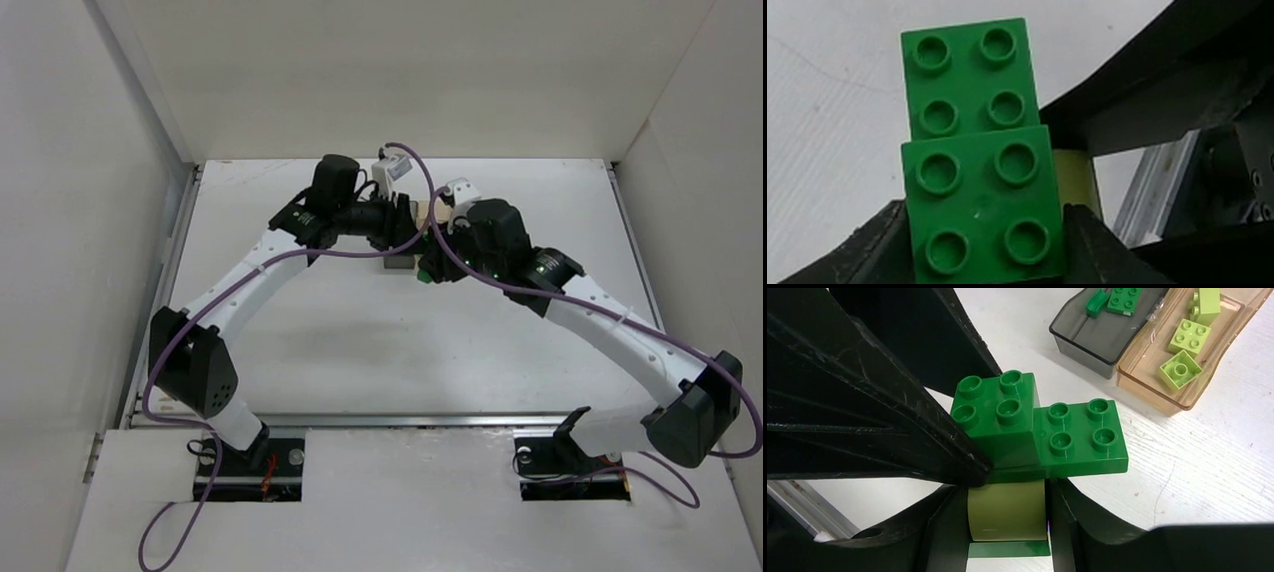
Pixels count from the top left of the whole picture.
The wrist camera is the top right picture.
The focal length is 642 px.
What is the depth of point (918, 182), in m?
0.133
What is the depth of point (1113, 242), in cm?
11.4
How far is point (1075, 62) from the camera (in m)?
0.515
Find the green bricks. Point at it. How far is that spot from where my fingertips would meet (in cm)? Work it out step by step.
Where the fingertips would meet: pixel (988, 216), depth ≈ 14.9 cm
Green bricks: pixel (977, 203), depth ≈ 13.3 cm
Ahead = object depth − fingertip depth = 13.3 − 14.9 = -1.6 cm
Right of the fingertips ≈ -0.2 cm
Down from the fingertips ≈ -0.4 cm
Total distance = √(ahead² + right² + down²) = √((-1.6)² + (-0.2)² + (-0.4)²) = 1.7 cm
